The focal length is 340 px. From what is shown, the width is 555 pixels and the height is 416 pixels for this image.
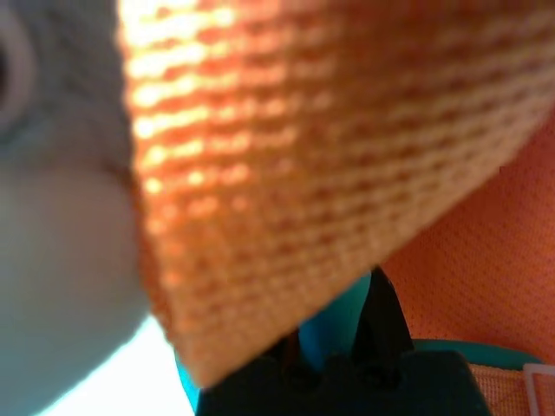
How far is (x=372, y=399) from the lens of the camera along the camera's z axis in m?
0.06

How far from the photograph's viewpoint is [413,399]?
0.195 ft

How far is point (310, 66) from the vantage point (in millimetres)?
43

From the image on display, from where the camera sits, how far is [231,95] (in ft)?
0.14

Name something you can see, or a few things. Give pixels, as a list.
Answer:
- orange strap (312, 165)

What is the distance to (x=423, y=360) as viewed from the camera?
0.213 ft

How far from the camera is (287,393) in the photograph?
61 mm
